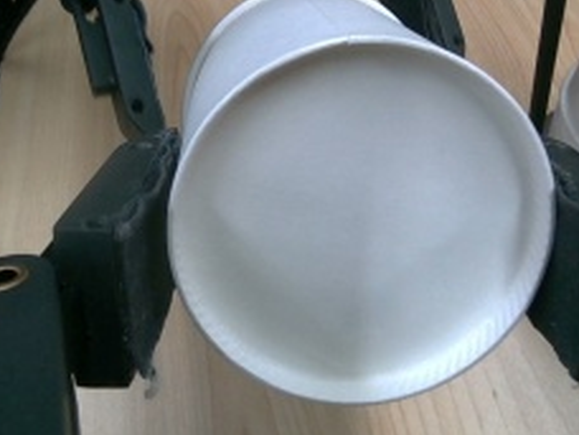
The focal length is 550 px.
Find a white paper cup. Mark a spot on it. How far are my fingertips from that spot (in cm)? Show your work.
Where the fingertips would meet: pixel (337, 171), depth ~ 11.2 cm
White paper cup: pixel (359, 222), depth ~ 7.9 cm
Ahead = object depth - fingertip depth = 7.9 - 11.2 = -3.3 cm
Right of the fingertips ~ 0.1 cm
Down from the fingertips ~ 0.5 cm
Distance = sqrt(ahead**2 + right**2 + down**2) = sqrt((-3.3)**2 + 0.1**2 + 0.5**2) = 3.3 cm
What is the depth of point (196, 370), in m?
0.227
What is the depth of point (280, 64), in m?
0.071
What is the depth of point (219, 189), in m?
0.077
